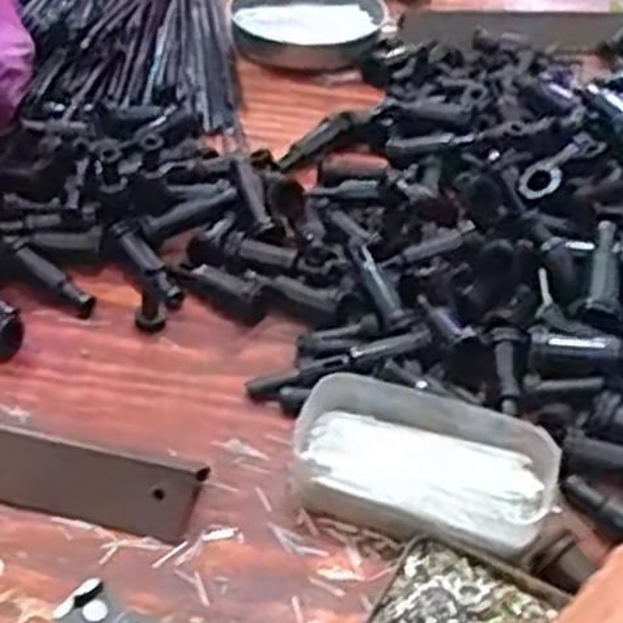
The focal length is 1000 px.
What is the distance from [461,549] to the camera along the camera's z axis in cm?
47.1

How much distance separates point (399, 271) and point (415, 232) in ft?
0.123

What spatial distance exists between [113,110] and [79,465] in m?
0.304

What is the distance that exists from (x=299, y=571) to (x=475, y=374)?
6.20 inches

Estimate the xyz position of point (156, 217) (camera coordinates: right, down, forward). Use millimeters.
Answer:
(-99, -59, 628)

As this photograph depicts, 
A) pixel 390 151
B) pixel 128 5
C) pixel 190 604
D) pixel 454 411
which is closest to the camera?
pixel 190 604

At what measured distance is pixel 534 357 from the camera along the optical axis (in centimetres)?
54.9

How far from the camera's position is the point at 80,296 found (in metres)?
0.585

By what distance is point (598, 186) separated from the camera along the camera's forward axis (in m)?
0.634

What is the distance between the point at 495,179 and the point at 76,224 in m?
0.260

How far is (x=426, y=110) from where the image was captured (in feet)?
2.333

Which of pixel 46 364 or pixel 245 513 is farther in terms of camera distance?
pixel 46 364

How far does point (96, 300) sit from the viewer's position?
587 millimetres

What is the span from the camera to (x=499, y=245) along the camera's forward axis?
0.595 metres

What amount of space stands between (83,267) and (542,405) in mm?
277

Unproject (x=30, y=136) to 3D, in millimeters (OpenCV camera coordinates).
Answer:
(-188, -117, 654)

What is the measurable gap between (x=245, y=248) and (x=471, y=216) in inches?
5.61

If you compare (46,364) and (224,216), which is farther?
(224,216)

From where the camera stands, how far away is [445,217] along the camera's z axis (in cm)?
63.4

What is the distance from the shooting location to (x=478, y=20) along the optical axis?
88.5cm

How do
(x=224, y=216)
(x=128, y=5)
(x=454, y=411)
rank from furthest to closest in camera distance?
(x=128, y=5)
(x=224, y=216)
(x=454, y=411)

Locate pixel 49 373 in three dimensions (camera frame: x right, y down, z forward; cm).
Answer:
(-14.7, 3.5, 54.7)
